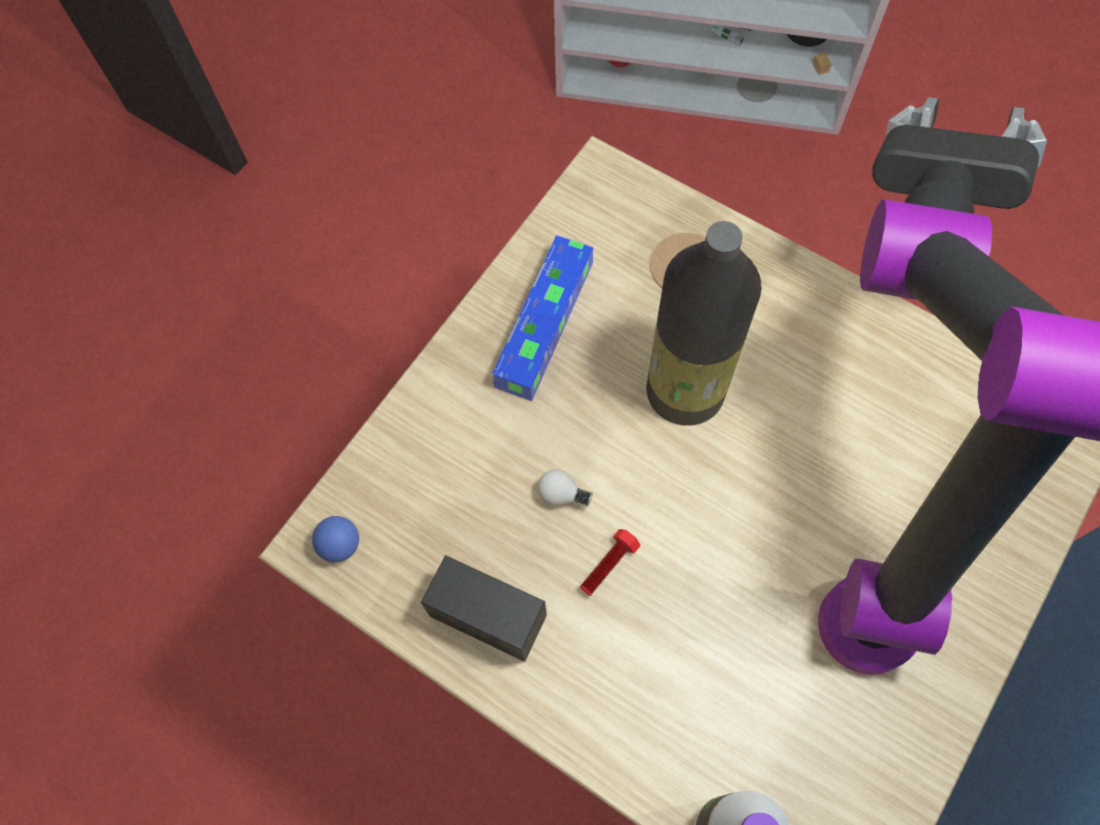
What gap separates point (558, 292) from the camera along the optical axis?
1124 mm

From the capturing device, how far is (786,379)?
3.667 ft

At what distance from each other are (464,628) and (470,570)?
6.0 cm

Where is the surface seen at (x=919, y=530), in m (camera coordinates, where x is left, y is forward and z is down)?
(-0.292, 0.790, 0.093)

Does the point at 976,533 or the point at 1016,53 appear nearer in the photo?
the point at 976,533

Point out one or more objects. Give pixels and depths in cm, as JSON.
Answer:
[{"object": "block", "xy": [485, 608], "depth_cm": 95.6}, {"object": "box", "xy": [543, 318], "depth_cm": 111.1}]

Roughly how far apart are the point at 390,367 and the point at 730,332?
130.5cm

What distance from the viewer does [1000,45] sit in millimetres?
2400

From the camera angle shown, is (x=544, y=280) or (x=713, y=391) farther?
(x=544, y=280)

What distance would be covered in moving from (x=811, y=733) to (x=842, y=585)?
0.15 meters

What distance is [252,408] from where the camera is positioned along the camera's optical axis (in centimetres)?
207.6

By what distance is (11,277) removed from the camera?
221.2 centimetres

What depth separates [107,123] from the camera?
2369mm

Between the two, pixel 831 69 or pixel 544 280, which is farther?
pixel 831 69

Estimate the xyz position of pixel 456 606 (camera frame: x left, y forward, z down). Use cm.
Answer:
(9.0, 95.7, 18.5)

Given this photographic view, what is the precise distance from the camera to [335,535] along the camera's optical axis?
1011 mm

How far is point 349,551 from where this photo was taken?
1020 mm

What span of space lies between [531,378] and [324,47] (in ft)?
5.55
